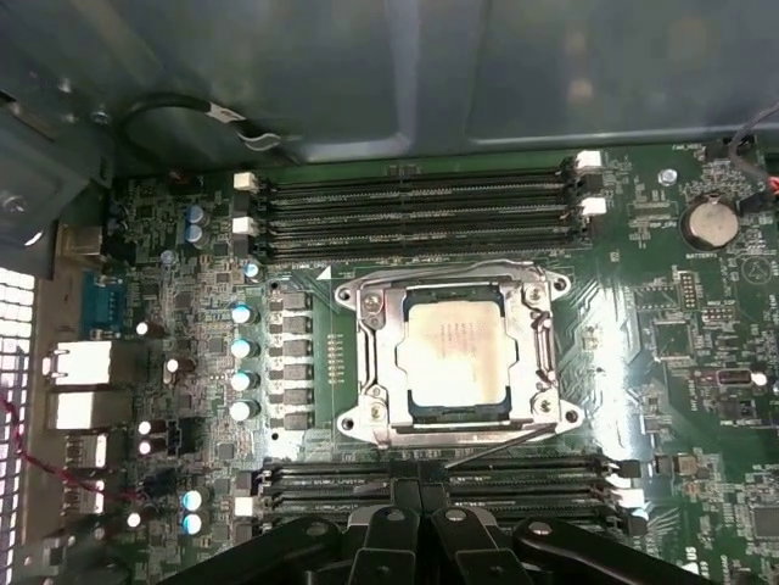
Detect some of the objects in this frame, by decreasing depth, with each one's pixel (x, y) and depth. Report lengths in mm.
cylindrical capacitor: [195, 215], 221 mm
cylindrical capacitor: [195, 235], 219 mm
cylindrical capacitor: [252, 269], 215 mm
cylindrical capacitor: [241, 313], 212 mm
cylindrical capacitor: [147, 329], 211 mm
cylindrical capacitor: [241, 347], 210 mm
cylindrical capacitor: [181, 365], 210 mm
cylindrical capacitor: [244, 380], 208 mm
green computer motherboard: [665, 344], 207 mm
cylindrical capacitor: [244, 410], 206 mm
black cable: [247, 131], 204 mm
cylindrical capacitor: [144, 428], 203 mm
cylindrical capacitor: [150, 445], 202 mm
black cable: [737, 160], 202 mm
cylindrical capacitor: [192, 500], 201 mm
cylindrical capacitor: [192, 524], 199 mm
red cable: [66, 477], 174 mm

